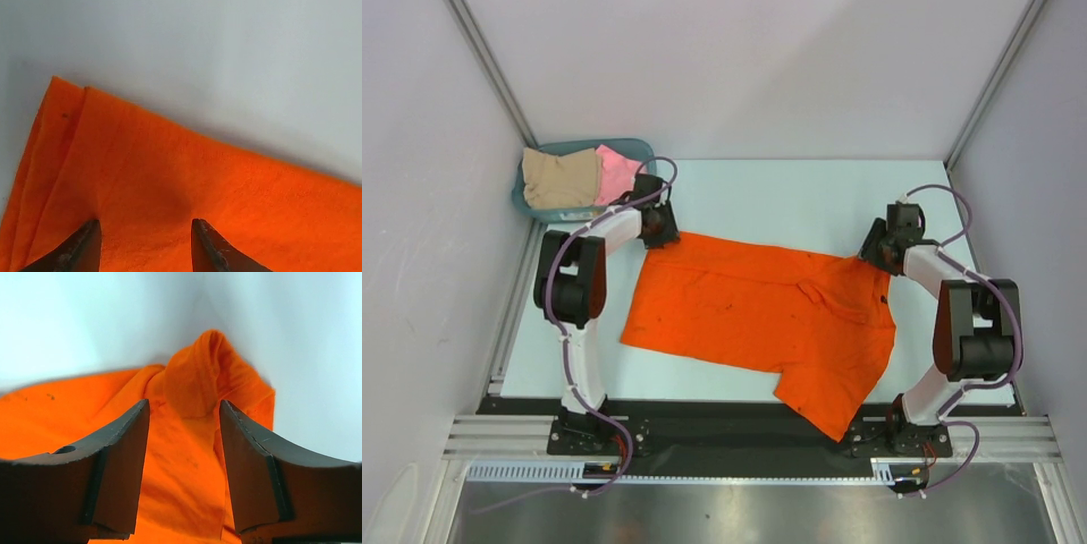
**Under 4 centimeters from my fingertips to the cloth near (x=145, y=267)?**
Yes.

